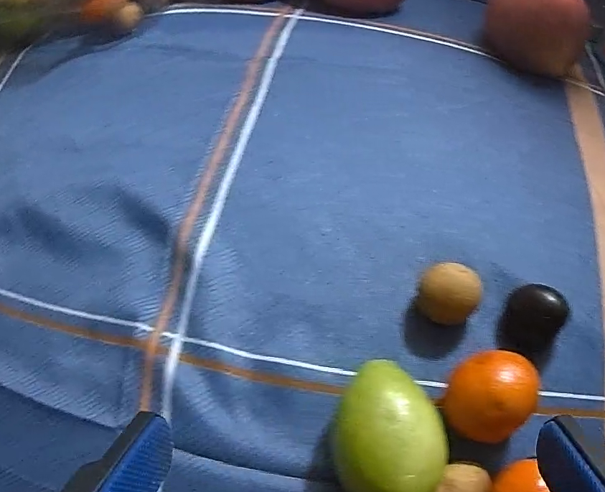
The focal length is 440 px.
Prompt: Estimate the camera's range to the surface at (x=243, y=484).
Response: about 0.144 m

Prompt: what depth is the surface at (x=21, y=350) at
Response: about 0.165 m

Prompt: camera to the surface at (x=588, y=82) distance pls
Response: about 0.264 m

Prompt: Depth comparison between the surface at (x=49, y=404) and the surface at (x=400, y=470): which is farther?
Response: the surface at (x=49, y=404)

Prompt: Distance of the surface at (x=560, y=316) relative to the surface at (x=49, y=404)?
Response: about 0.216 m

Prompt: Estimate the camera's range to the surface at (x=560, y=316).
Response: about 0.156 m

Prompt: Please tell me the depth of the surface at (x=283, y=337) as seen from the camera.
Response: about 0.172 m

